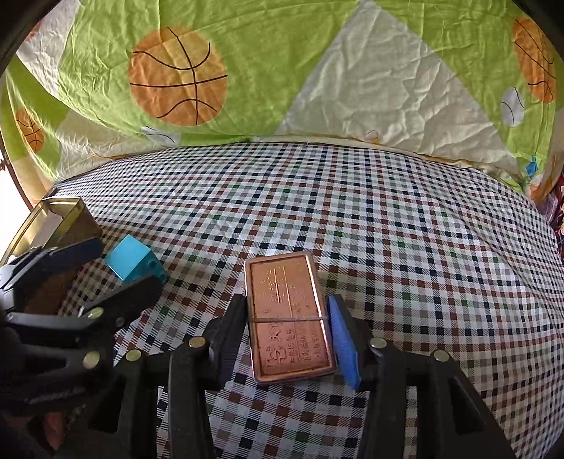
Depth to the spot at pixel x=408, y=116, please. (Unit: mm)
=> 219 mm.
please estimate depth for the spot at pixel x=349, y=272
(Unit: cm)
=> 14.7 cm.
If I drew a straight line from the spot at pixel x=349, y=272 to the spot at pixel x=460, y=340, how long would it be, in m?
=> 0.098 m.
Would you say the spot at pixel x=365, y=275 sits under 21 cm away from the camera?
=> Yes.
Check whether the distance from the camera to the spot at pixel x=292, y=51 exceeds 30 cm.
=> No.
